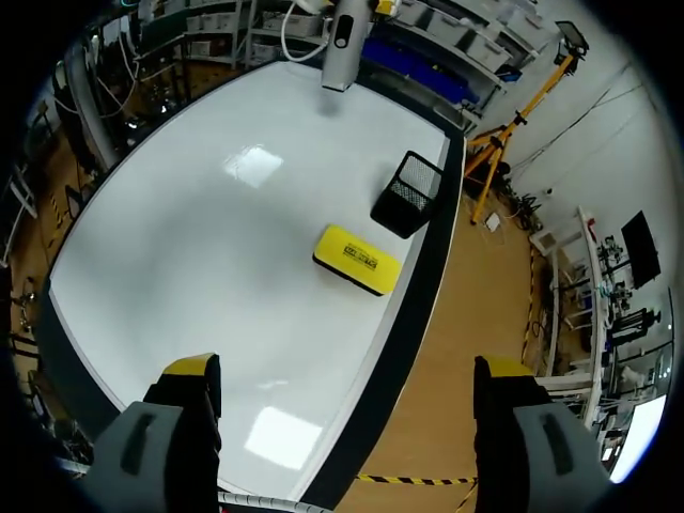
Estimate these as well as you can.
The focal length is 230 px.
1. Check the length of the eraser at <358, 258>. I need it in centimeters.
11.2 cm
